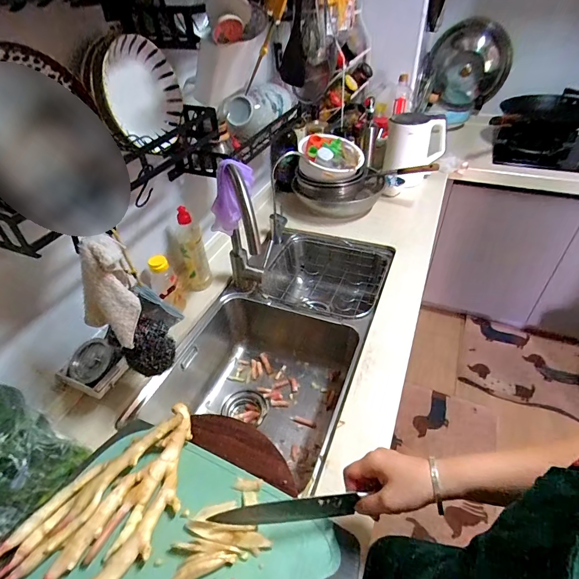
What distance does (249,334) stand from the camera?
3.196ft

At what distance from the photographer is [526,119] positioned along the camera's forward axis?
1558mm

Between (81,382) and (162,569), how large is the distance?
0.35 m

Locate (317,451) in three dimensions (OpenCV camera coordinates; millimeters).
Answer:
(63, 362, 803)

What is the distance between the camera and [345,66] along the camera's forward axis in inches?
49.41

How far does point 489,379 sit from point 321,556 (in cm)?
144.4

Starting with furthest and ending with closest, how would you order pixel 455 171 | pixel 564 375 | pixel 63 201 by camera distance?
pixel 564 375, pixel 455 171, pixel 63 201

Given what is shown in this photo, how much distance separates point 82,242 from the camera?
18.36 inches

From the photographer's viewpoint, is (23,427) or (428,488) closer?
(428,488)

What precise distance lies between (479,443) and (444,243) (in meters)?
0.87

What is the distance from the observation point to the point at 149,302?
632mm

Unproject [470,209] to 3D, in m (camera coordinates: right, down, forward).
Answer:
(0.756, -0.334, 1.504)

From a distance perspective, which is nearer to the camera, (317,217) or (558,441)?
(317,217)

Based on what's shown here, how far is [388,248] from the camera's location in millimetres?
1042

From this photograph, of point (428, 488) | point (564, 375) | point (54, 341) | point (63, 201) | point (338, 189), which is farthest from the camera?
point (564, 375)

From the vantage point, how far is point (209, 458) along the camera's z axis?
1.820ft

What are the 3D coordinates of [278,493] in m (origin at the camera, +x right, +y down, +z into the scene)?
(-0.015, 0.290, 0.510)

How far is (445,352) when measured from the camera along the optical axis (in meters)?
1.74

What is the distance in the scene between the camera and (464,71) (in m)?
1.67

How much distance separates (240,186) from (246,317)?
0.40 m

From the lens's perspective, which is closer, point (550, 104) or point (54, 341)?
point (54, 341)

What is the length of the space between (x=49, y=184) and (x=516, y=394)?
5.854ft

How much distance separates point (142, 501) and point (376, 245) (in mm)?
830
